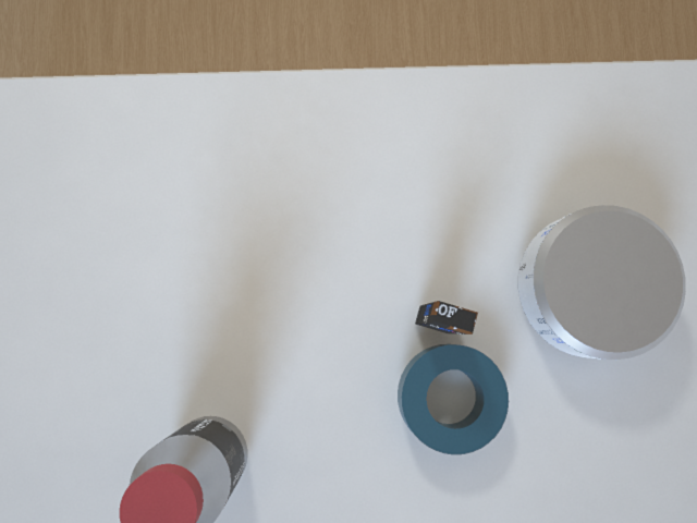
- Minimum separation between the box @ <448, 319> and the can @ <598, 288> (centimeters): 4 cm
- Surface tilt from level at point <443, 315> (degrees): 0 degrees
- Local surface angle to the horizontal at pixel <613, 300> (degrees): 0 degrees
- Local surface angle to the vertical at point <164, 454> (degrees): 22 degrees
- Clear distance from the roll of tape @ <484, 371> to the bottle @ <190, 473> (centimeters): 9 cm
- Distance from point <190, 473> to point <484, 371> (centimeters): 17 cm
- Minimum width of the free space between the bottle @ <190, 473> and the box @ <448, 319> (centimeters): 12 cm
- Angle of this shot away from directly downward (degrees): 7 degrees
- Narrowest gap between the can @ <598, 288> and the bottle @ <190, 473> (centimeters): 18 cm
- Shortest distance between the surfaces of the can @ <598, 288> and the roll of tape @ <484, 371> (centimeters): 3 cm
